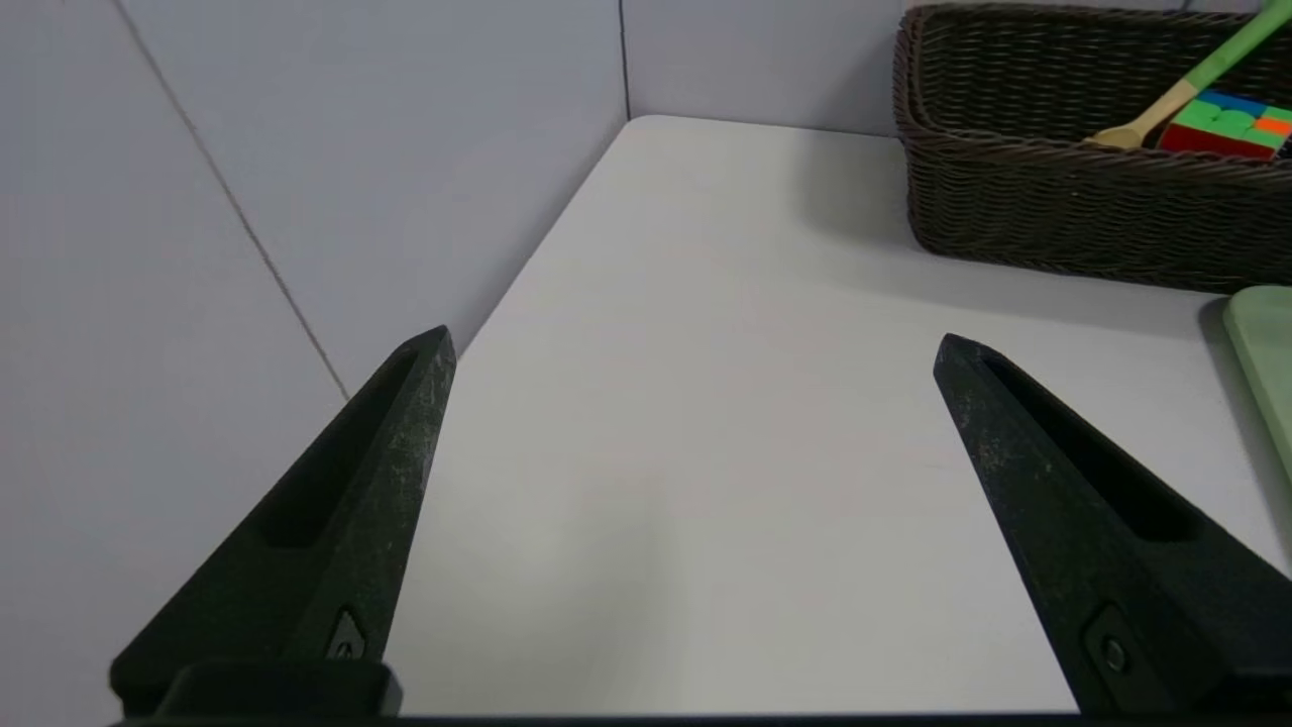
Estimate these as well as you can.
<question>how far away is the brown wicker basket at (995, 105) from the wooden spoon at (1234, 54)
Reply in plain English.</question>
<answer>Around 134 millimeters, point to point.</answer>
